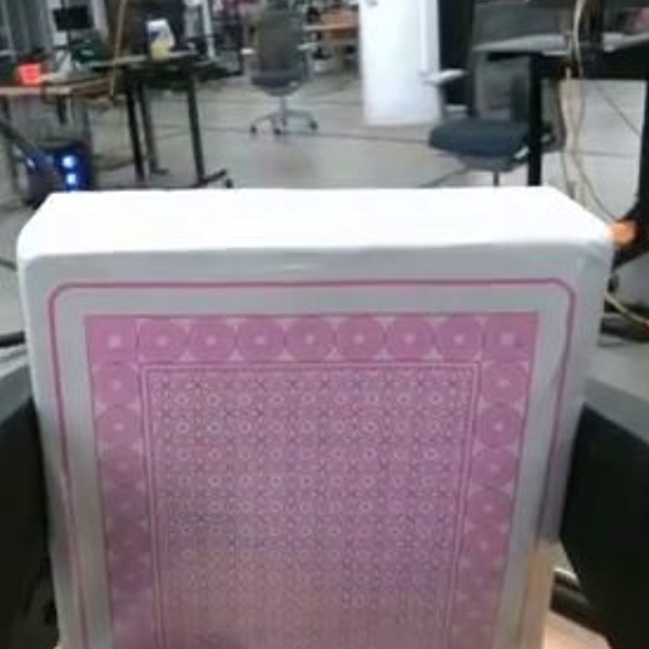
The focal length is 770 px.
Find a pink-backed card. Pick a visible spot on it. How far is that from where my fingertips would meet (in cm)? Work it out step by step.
Where the fingertips would meet: at (301, 395), depth ≈ 10.9 cm
Pink-backed card: at (307, 414), depth ≈ 9.1 cm
Forward = object depth - fingertip depth = 9.1 - 10.9 = -1.8 cm
Right of the fingertips ≈ -0.1 cm
Down from the fingertips ≈ -0.1 cm
Distance = √(forward² + right² + down²) = √((-1.8)² + (-0.1)² + (-0.1)²) = 1.8 cm
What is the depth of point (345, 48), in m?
5.79
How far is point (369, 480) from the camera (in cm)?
9.4
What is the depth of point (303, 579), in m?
0.10
